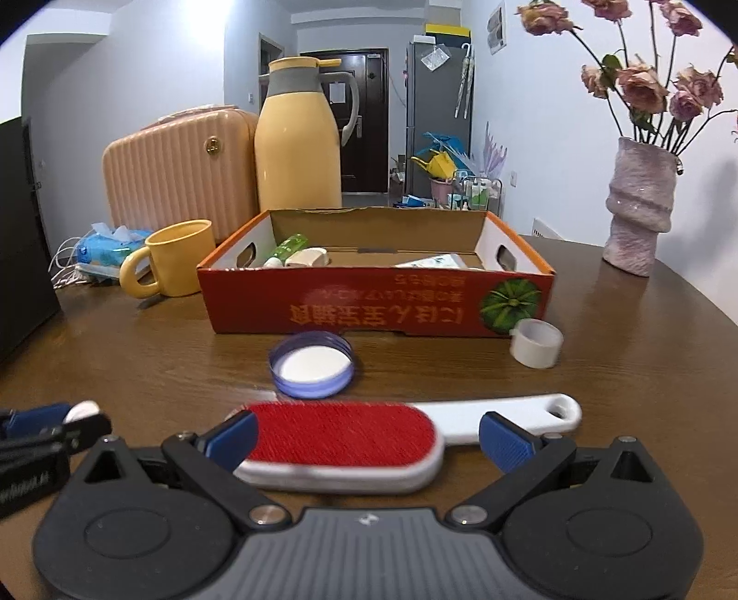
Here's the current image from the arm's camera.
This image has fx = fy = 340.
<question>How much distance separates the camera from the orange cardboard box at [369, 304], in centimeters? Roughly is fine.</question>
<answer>Close to 30 cm.</answer>
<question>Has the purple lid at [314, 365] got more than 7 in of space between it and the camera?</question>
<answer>yes</answer>
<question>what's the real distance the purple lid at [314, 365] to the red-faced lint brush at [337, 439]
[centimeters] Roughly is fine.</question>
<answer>Approximately 10 cm.</answer>
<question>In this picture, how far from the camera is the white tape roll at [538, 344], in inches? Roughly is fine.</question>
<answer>Around 10 in.</answer>
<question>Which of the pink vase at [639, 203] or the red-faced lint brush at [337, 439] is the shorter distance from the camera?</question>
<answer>the red-faced lint brush</answer>
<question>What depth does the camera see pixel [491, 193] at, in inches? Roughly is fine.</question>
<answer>Pixel [491, 193] sits about 72 in away.</answer>
